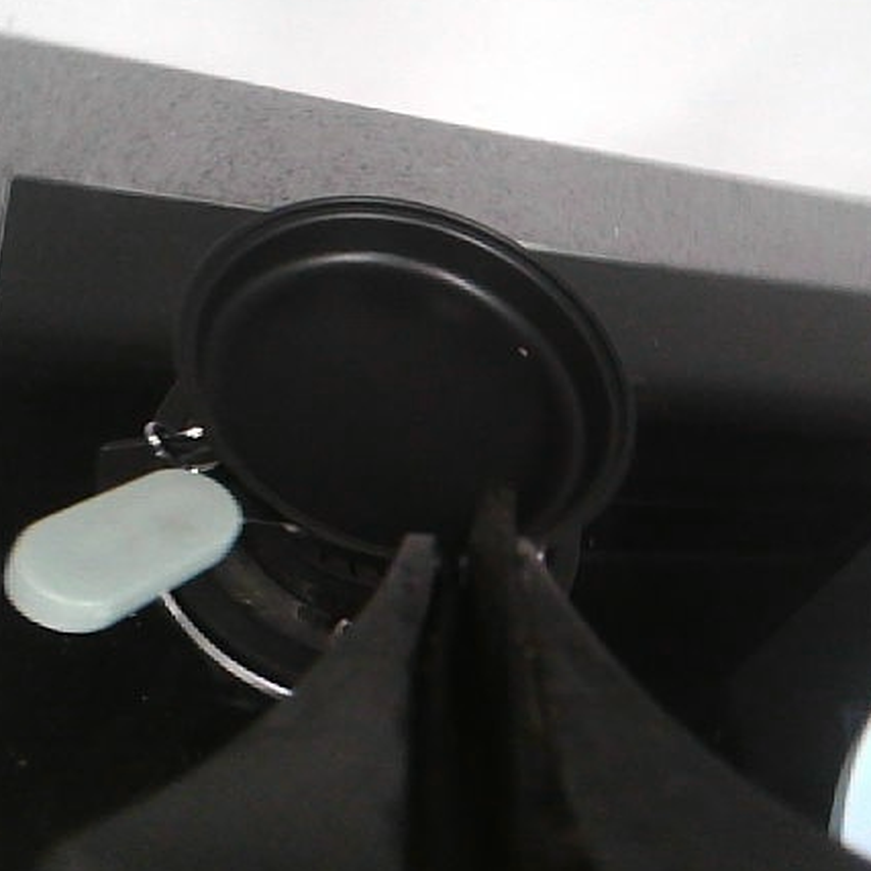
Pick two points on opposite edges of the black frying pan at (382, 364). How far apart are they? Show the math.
Physical size ≈ 16.2 cm
Opposite edges: (180, 376), (623, 376)
Size in the image = 623 - 180 = 443 px
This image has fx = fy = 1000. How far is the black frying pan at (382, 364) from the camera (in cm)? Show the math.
Distance from the camera = focal length · physical size / size in the image = 1000 · 16.2 / 443 = 36.6 cm
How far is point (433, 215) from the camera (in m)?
0.400
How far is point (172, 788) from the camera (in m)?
0.065
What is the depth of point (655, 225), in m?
0.608
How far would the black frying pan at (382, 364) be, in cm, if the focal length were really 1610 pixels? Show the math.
Distance from the camera = focal length · physical size / size in the image = 1610 · 16.2 / 443 = 58.9 cm
